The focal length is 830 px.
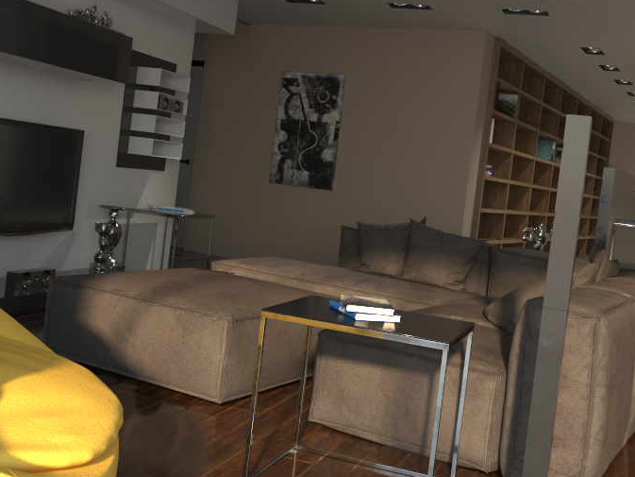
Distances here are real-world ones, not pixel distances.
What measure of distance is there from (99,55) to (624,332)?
148 inches

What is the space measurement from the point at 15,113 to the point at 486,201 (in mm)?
5131

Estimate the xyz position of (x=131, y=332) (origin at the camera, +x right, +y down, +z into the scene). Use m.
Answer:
(-0.80, 0.40, 3.63)

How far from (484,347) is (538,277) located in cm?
185

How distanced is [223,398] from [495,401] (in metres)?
1.14

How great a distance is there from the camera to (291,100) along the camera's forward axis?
27.9ft

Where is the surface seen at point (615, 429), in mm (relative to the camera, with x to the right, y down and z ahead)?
(1059, 676, 2957)

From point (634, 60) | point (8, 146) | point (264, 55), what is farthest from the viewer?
point (264, 55)

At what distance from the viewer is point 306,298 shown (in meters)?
2.96

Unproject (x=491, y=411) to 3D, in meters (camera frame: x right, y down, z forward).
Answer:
(0.61, 0.61, 2.96)

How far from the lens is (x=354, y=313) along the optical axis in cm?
262

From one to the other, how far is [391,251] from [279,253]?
11.6 feet

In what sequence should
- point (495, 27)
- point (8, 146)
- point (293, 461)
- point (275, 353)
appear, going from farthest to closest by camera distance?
point (495, 27) > point (8, 146) > point (275, 353) > point (293, 461)

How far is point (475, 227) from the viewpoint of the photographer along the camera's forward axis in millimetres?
7873

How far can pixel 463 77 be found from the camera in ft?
25.0

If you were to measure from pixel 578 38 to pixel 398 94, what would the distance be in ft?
5.71

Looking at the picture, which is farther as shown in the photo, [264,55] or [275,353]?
[264,55]

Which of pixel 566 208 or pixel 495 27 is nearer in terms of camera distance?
pixel 566 208

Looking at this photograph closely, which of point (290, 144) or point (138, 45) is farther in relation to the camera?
point (290, 144)

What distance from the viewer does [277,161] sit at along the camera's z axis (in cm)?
859

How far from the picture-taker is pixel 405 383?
10.2 ft

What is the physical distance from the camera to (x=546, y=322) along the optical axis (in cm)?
248

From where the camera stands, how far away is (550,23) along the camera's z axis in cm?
684
